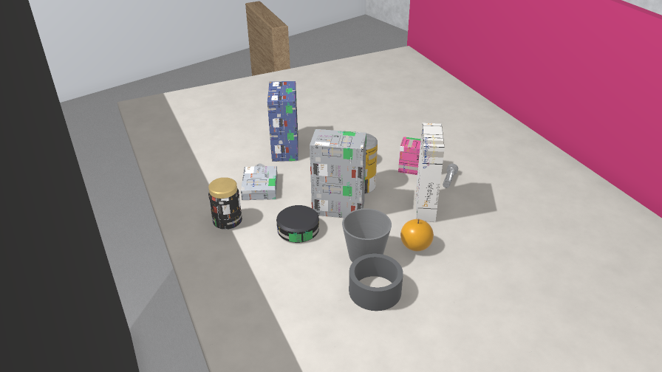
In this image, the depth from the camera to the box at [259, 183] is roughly 1287 millimetres.
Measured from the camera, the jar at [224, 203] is 1156 millimetres away.
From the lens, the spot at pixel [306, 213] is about 1186 millimetres away.
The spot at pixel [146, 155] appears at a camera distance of 1434 millimetres.
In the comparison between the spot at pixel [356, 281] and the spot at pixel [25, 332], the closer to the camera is the spot at pixel [25, 332].
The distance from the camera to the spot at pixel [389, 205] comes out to 1263 millimetres.
